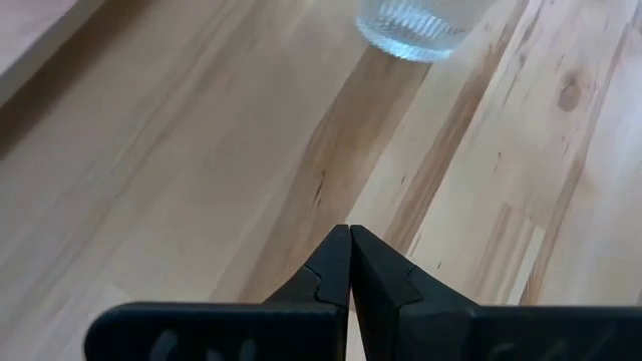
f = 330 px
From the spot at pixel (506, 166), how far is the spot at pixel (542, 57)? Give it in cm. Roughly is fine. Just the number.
10
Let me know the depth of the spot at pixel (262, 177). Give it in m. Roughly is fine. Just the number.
0.18
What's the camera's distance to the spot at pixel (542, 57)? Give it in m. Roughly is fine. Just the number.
0.25
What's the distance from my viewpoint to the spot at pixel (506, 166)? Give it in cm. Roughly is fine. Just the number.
23
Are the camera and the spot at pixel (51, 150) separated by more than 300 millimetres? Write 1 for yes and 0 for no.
0
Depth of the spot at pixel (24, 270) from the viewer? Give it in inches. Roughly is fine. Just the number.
6
